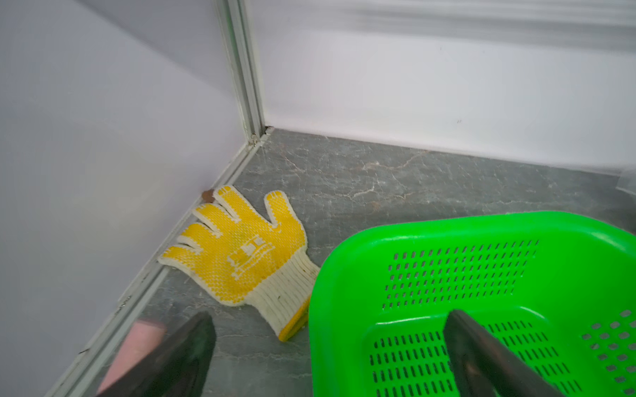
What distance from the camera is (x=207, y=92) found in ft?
1.294

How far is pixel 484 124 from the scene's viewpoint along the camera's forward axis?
0.423 meters

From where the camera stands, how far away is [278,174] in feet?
1.283

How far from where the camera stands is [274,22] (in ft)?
1.361

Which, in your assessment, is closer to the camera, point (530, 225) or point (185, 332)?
point (185, 332)

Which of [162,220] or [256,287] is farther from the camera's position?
[162,220]

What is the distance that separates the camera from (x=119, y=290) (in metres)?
0.293

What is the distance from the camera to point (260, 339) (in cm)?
22.6

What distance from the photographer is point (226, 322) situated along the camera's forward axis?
0.236 m

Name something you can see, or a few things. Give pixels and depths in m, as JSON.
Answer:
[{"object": "yellow work glove", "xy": [239, 253], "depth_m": 0.285}]

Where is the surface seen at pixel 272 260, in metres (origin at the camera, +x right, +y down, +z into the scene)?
(-0.051, 0.066, 0.275)

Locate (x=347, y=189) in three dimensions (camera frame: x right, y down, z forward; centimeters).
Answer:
(4.7, -1.3, 36.3)

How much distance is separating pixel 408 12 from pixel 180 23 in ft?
1.097

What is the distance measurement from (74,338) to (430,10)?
0.590m

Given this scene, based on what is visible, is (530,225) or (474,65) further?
(474,65)

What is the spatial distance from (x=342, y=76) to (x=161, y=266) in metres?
0.402

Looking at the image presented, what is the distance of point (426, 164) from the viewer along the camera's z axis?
0.403m

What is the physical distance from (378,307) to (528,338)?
144 millimetres
